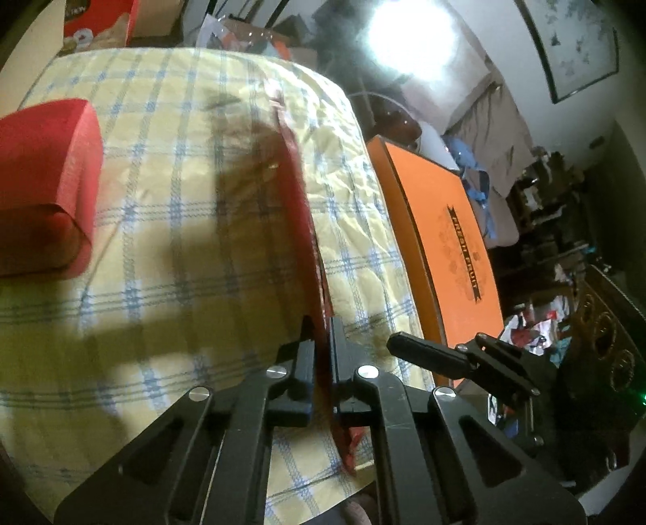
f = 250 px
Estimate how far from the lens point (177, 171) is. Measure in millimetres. I'd estimate 131 millimetres.
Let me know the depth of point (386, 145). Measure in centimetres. Estimated at 25.7 centimetres.
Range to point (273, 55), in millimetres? Point (273, 55) sits about 426 millimetres away.
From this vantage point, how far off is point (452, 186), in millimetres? About 345 millimetres from the camera.
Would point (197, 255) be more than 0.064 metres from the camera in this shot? Yep.
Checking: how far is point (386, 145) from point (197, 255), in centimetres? About 23.2 centimetres.
